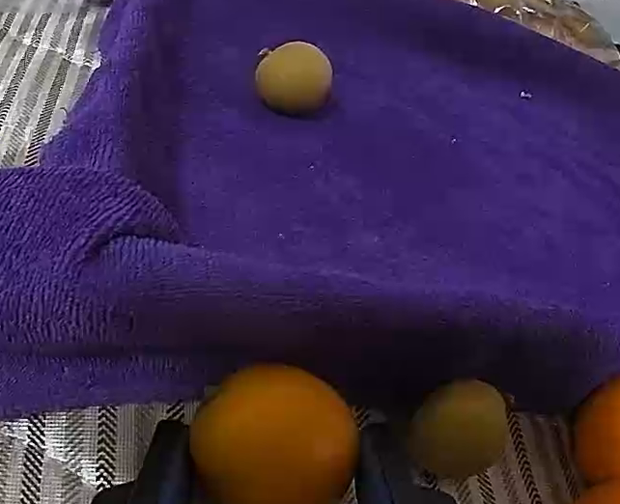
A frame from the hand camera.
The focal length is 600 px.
Prompt: For my depth test, please say which of point (442, 42) and the towel at (380, 238) is the farther object.
Response: Point (442, 42).

Prompt: Is the distance from the camera to point (600, 468) greater than the distance to point (299, 79)? Answer yes or no.
Response: No.

Prompt: What distance separates point (547, 413) from the camera?
Response: Approx. 16.1 centimeters.

Prompt: Distance between the towel at (380, 238) and point (547, 413) please
Response: Approx. 7.4 centimeters.

Prompt: I'd like to know the distance between point (280, 323) and point (158, 354).
Response: Approx. 2.5 centimeters.

Prompt: How far away does point (17, 490) sit from the point where this was shot?
Response: Approx. 10.5 centimeters.

Prompt: Tell me how far into the scene point (280, 323) sits, measured from the camera.
Response: Approx. 11.8 centimeters.

